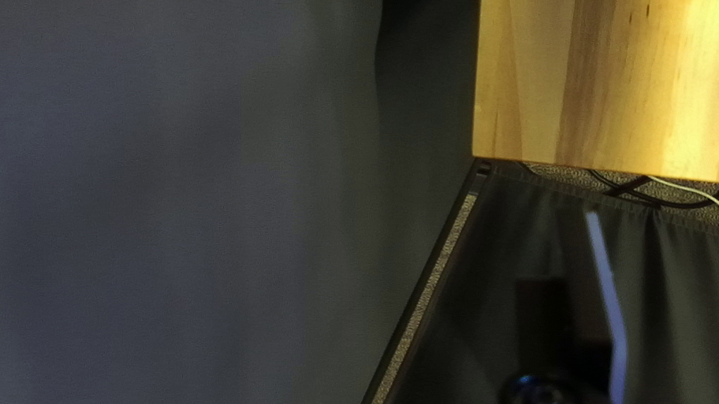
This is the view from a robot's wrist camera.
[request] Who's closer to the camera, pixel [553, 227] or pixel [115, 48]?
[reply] pixel [115, 48]
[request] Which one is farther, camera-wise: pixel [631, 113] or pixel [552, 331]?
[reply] pixel [631, 113]
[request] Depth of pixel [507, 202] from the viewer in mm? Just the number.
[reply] 1039
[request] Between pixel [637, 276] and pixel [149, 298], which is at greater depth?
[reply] pixel [637, 276]
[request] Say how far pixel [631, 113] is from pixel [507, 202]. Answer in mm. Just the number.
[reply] 545
